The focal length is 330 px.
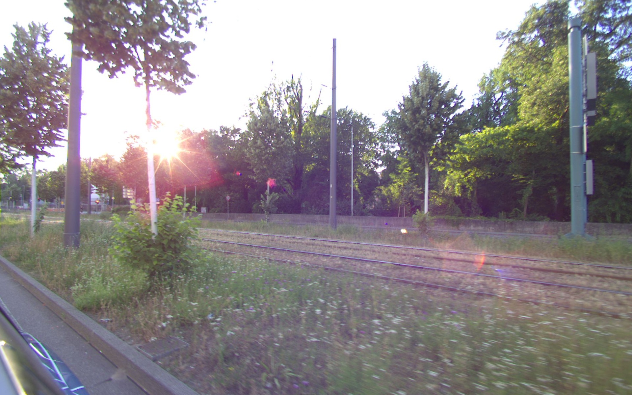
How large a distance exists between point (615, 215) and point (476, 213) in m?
7.66

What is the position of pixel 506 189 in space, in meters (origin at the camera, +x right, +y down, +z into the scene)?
(15.34, -0.54, 25.78)

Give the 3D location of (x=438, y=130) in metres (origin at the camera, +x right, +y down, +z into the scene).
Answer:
(4.87, -2.46, 12.57)

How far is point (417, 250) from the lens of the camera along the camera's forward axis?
9.71 meters

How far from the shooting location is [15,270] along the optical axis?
6786 mm

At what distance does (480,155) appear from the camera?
917 inches

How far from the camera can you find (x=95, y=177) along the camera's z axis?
39128 millimetres

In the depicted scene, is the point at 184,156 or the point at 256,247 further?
the point at 184,156

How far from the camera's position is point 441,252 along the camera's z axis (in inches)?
365

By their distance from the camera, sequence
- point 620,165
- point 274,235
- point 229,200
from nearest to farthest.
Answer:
point 274,235 → point 620,165 → point 229,200

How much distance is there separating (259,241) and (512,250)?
819 centimetres

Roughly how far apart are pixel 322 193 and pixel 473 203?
1412 centimetres

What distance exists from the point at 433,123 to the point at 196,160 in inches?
776

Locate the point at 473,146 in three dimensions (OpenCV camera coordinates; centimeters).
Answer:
(1206, -356, 2438)

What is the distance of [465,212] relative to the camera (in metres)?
27.5

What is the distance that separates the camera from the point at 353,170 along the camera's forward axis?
3116 centimetres

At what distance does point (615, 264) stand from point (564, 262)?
3.38 feet

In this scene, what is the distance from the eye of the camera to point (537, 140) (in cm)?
2068

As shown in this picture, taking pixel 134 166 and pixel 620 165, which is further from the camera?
pixel 134 166

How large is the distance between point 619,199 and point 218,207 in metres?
39.0

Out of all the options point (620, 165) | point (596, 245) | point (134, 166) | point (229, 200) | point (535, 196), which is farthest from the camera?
point (229, 200)

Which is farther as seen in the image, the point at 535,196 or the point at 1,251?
the point at 535,196

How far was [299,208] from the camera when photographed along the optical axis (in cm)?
3686
